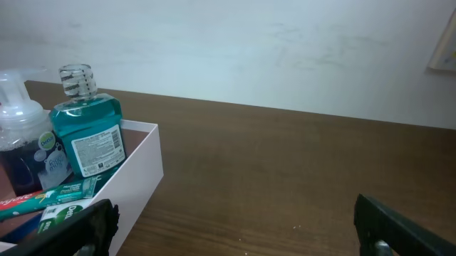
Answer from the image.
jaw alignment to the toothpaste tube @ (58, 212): Left by 19 centimeters / down by 13 centimeters
